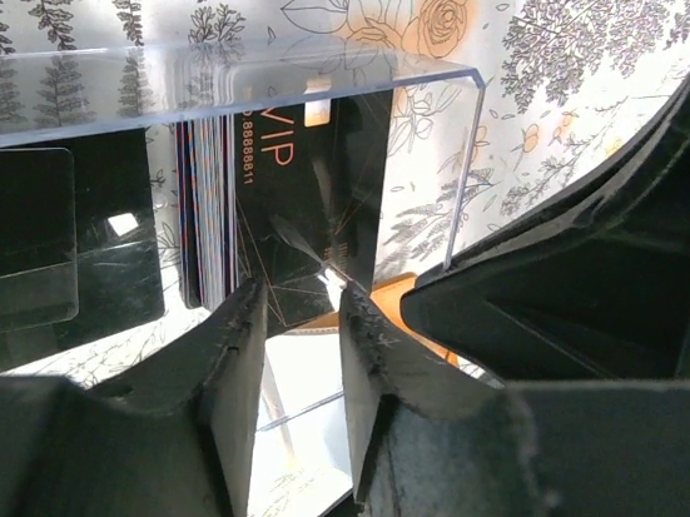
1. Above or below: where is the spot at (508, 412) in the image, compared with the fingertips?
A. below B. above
A.
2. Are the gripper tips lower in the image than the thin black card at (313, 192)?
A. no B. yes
B.
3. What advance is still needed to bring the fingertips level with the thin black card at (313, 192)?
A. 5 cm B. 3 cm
B.
